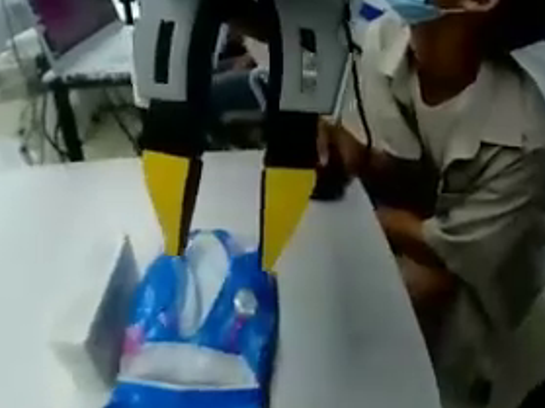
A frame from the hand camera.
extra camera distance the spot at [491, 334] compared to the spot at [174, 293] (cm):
46.0
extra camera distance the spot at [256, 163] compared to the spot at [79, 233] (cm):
13.1
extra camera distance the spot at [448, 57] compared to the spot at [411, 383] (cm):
24.2
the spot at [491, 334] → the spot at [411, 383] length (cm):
58.7
